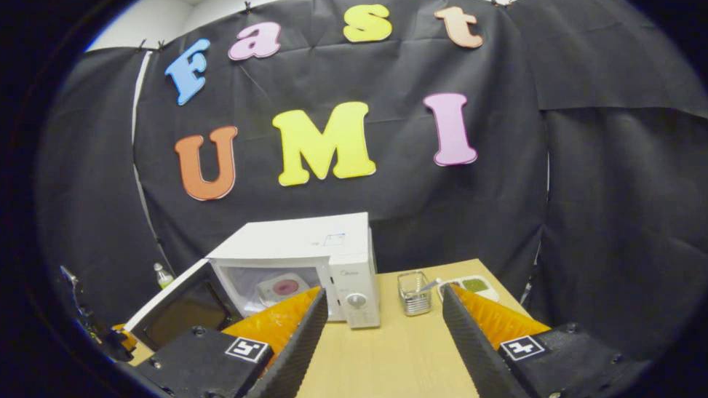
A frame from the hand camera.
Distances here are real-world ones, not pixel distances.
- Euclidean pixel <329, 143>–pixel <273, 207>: 0.347 metres
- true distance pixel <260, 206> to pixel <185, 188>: 0.406 metres
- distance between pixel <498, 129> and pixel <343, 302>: 0.876 metres
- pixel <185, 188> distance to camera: 0.853 metres
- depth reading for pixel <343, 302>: 0.481 metres
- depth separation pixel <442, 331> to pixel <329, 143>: 0.379 metres
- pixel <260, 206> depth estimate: 0.867 metres
